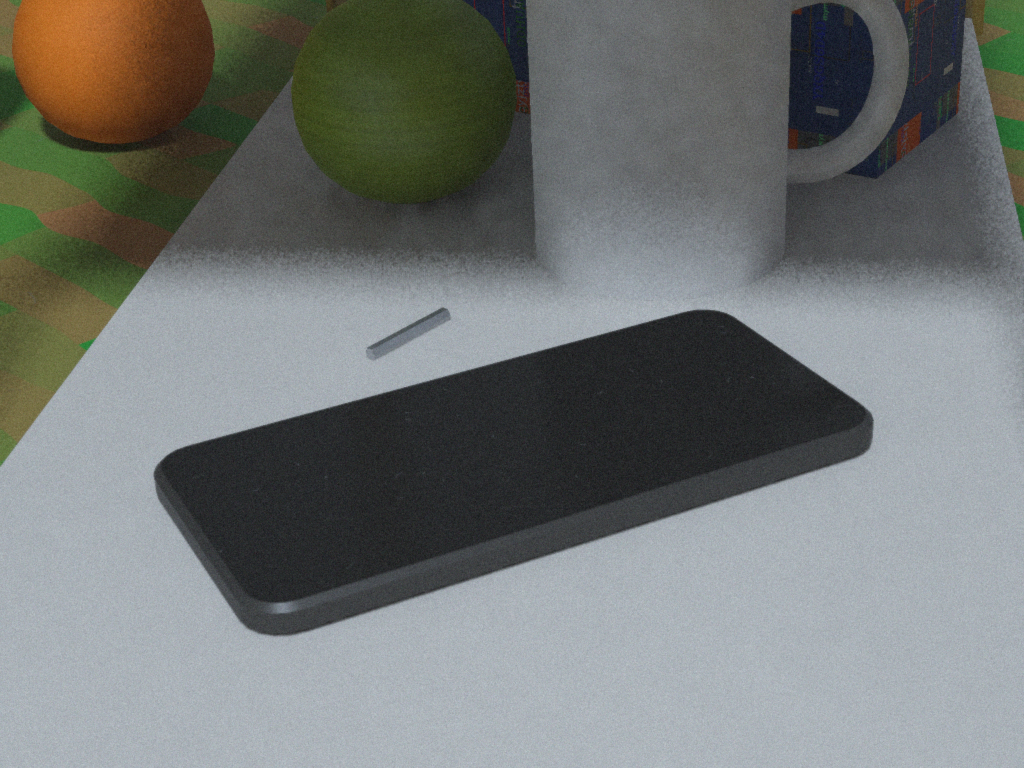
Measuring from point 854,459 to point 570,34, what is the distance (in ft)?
0.462

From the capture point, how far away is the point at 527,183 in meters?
0.610

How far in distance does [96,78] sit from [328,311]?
16.5 cm

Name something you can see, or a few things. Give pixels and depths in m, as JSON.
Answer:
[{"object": "phone", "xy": [498, 466], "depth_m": 0.435}]

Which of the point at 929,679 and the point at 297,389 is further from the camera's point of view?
the point at 297,389

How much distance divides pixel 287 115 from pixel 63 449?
240 mm

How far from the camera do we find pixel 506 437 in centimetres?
44.7

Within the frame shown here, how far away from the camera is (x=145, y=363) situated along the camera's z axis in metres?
0.507

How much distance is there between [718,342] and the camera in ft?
1.594

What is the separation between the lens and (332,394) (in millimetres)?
487

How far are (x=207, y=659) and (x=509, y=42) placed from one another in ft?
1.080

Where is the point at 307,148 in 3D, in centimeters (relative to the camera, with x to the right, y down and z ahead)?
(-6.4, -7.3, 58.6)

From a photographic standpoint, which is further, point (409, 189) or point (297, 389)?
point (409, 189)

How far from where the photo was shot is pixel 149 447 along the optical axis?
46.7cm

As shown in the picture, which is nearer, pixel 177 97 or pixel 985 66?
pixel 177 97

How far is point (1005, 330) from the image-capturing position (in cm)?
50.3

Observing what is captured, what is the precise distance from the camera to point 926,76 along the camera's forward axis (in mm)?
615

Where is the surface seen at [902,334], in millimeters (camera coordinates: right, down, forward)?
(105, -13, 504)
